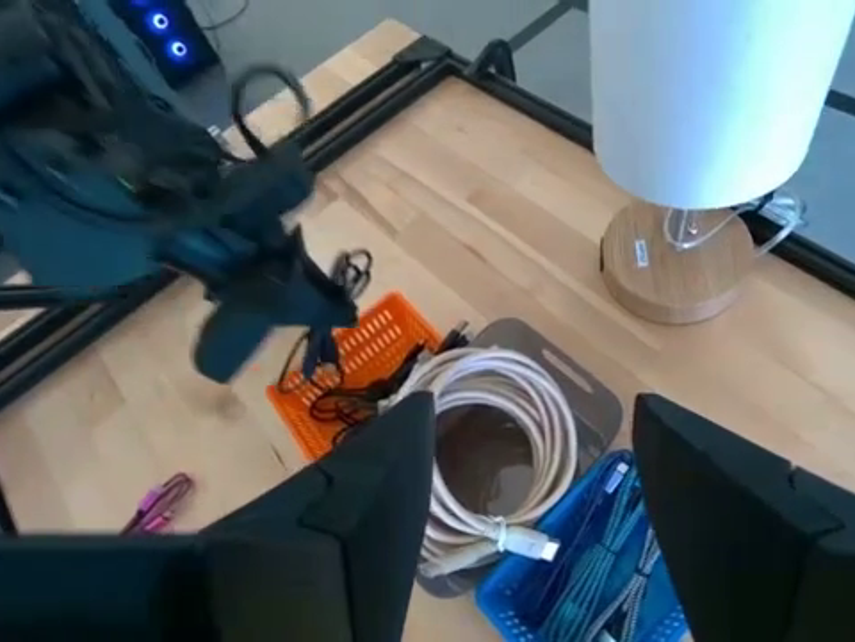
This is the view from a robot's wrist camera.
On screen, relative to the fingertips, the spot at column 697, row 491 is lower.
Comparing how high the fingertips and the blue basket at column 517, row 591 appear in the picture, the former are higher.
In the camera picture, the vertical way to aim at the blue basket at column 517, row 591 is down.
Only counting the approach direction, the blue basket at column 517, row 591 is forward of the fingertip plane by 238 mm.
